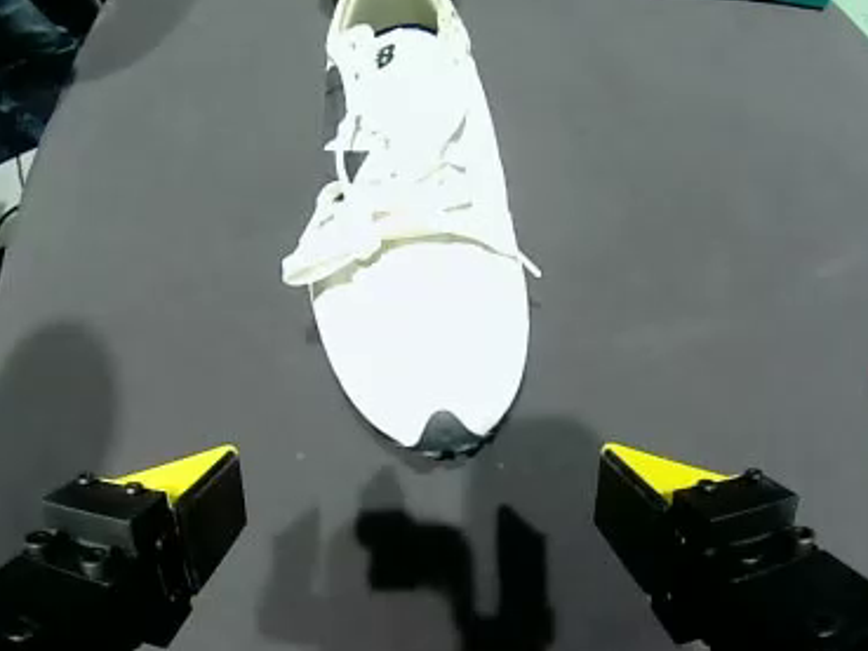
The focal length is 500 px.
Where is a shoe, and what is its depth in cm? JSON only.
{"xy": [405, 259], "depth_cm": 20.6}
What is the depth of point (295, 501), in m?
0.222
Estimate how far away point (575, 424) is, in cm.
23.1
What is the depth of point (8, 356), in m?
0.266
